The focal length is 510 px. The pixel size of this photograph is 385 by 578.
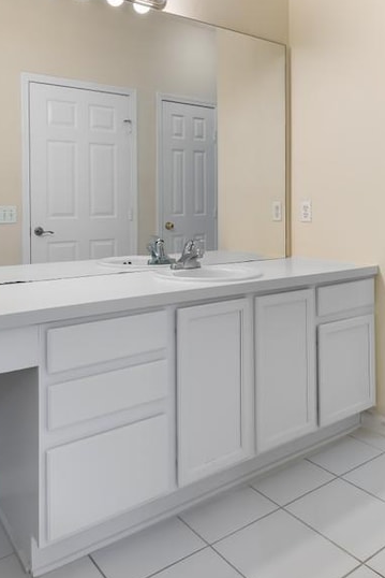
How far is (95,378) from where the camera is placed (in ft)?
5.03

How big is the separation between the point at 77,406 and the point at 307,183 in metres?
1.70

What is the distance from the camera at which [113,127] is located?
1979 mm

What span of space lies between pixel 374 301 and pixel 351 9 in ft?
4.52

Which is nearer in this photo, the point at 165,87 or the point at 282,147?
the point at 165,87

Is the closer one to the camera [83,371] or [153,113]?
[83,371]

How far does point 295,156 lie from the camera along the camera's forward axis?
2662 millimetres

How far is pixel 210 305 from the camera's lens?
1782 millimetres

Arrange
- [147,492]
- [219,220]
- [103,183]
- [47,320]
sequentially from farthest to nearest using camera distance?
[219,220], [103,183], [147,492], [47,320]

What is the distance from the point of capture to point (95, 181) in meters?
1.97

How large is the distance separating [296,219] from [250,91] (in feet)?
2.31

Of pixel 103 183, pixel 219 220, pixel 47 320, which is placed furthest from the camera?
pixel 219 220

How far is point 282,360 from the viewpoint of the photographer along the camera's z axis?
2.04m

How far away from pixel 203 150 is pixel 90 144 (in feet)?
1.88

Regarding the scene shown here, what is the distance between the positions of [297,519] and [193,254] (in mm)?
1033

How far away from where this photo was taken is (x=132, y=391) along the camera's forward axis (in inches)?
63.5

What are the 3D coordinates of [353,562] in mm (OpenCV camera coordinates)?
(479, 804, 1644)

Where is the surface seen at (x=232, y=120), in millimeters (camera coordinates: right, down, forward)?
(191, -814, 2393)

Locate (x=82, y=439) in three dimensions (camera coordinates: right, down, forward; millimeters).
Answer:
(-319, 426, 1528)

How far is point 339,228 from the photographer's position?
251 centimetres

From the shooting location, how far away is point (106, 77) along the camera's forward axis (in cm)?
195

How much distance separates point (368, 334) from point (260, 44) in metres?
1.51

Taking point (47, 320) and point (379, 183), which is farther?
point (379, 183)
